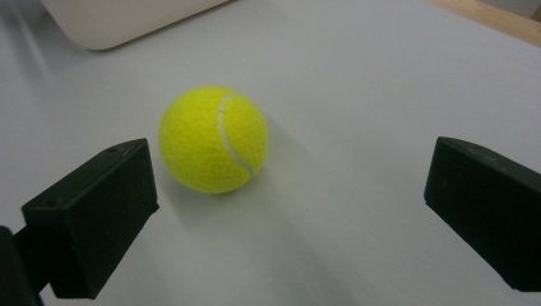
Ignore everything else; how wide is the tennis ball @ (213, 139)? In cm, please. 6.2 cm
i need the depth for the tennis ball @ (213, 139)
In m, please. 0.146 m
